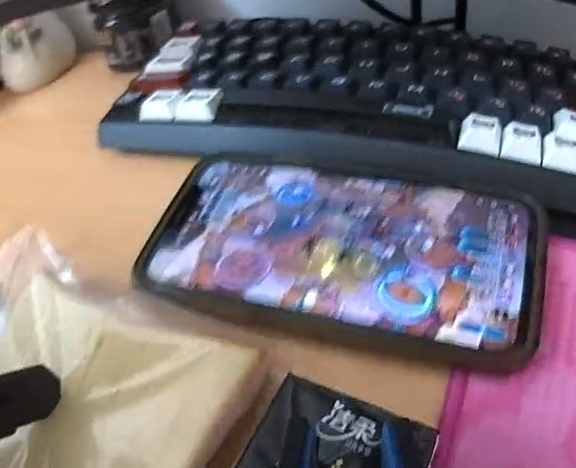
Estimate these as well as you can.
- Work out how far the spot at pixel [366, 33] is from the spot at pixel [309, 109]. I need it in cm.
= 7.3
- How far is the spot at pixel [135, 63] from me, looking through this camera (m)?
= 0.338
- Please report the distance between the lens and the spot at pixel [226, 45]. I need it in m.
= 0.274
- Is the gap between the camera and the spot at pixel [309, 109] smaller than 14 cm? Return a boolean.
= False
